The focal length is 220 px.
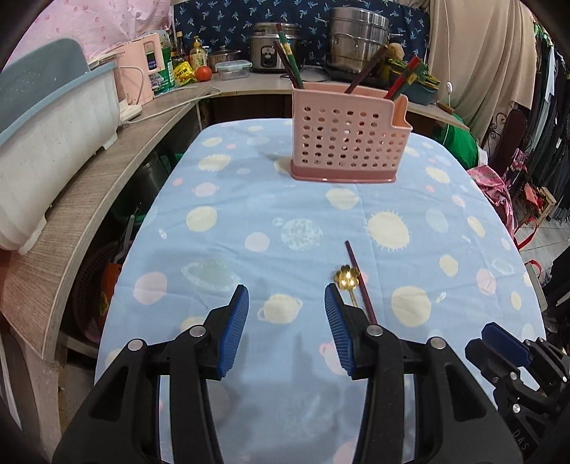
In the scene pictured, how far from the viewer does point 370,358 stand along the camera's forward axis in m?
0.063

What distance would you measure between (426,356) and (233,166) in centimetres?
37.8

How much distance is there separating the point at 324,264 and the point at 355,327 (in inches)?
6.58

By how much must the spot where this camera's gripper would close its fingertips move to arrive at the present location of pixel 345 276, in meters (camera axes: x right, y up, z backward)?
(0.064, -0.014, -0.095)

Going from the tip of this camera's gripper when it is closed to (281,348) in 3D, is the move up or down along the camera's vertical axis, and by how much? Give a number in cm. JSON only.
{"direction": "down", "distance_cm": 7.5}

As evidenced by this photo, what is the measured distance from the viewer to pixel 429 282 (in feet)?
0.737

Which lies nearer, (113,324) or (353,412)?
(353,412)

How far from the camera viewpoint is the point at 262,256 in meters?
0.251

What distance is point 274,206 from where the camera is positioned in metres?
0.303

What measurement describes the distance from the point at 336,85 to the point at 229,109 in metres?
0.624

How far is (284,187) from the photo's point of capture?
329mm

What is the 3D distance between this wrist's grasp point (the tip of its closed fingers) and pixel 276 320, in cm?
9.1

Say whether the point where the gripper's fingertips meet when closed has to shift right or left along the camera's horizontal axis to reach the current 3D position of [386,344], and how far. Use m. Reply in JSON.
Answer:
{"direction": "right", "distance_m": 0.036}

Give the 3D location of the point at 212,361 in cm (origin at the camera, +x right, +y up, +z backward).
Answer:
(-2.6, -4.5, -6.3)

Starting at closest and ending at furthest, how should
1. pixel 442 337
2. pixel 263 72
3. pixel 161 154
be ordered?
pixel 442 337, pixel 161 154, pixel 263 72

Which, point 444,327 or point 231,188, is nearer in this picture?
point 444,327

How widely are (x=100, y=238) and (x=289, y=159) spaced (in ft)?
1.975

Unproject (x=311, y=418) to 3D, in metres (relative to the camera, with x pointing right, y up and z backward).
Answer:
(0.023, -0.166, -0.141)

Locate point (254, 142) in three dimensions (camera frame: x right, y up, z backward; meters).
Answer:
(-0.066, 0.184, -0.427)

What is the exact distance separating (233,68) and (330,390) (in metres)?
0.994

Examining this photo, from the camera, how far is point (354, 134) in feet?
0.909

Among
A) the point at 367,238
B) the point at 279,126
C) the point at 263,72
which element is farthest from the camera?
the point at 263,72

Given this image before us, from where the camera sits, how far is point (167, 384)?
152 mm

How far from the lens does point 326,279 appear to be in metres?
0.234

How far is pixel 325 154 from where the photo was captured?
0.309 meters

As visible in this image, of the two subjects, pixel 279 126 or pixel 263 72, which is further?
pixel 263 72

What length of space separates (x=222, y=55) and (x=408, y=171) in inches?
40.85
